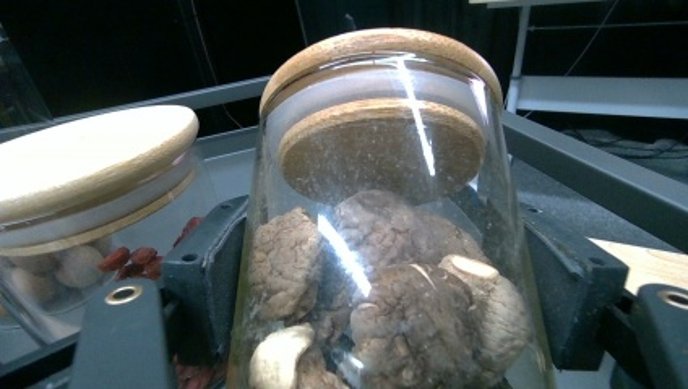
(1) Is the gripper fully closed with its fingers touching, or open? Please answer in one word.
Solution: Open
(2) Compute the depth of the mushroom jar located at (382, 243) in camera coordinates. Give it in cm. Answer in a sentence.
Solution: The mushroom jar located at (382, 243) is at a depth of 6.2 cm.
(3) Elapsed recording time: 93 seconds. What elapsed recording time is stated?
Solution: 93 seconds
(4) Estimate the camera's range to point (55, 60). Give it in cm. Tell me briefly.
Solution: Judging by eye, point (55, 60) is 108.1 cm from the camera.
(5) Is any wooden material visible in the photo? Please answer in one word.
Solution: Yes
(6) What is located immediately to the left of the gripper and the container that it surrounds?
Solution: A glass jar with a pale wooden lid is next to them on the left.
